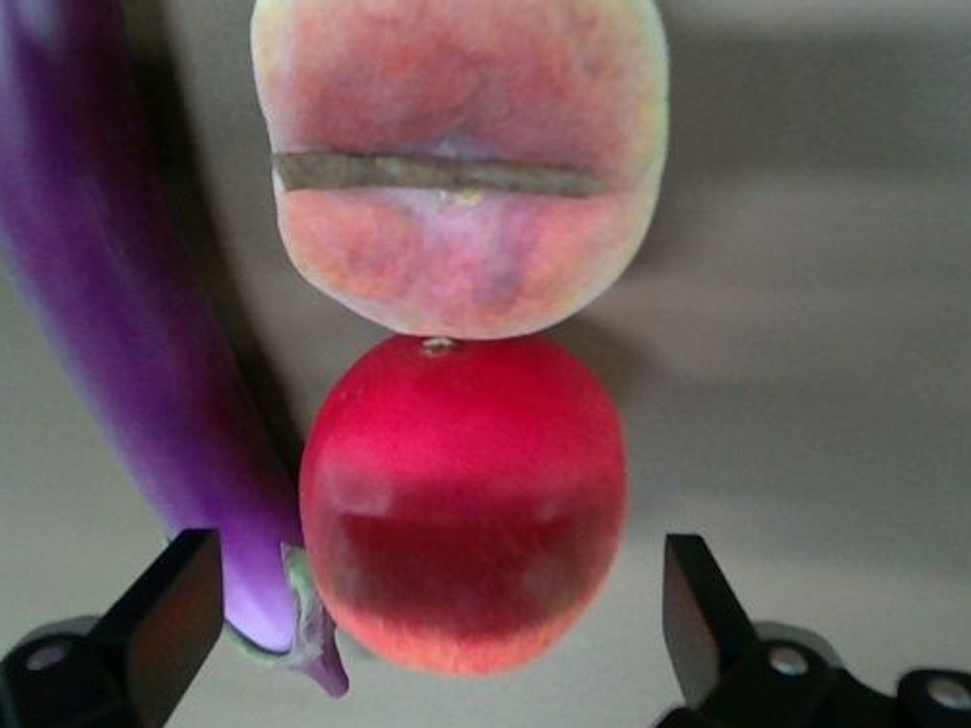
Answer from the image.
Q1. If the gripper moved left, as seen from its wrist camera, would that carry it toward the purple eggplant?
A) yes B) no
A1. A

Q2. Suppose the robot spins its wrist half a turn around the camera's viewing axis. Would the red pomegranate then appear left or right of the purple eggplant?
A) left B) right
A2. A

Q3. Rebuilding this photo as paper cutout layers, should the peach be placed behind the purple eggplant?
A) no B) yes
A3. A

